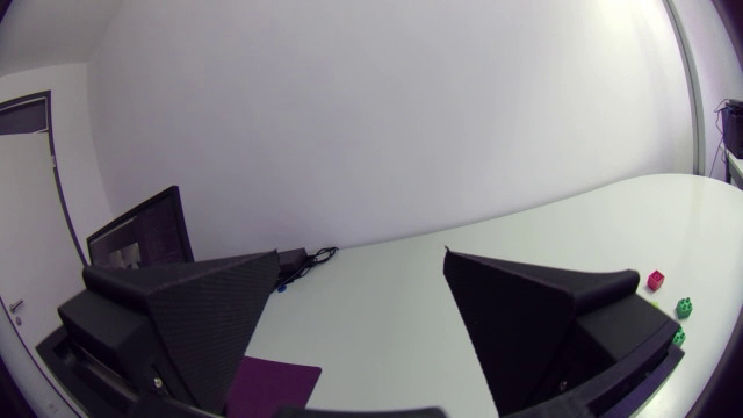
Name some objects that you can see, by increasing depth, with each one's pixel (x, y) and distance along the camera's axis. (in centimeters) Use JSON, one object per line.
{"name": "purple mat", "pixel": [259, 388], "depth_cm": 38.0}
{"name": "black cable", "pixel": [323, 256], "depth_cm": 93.4}

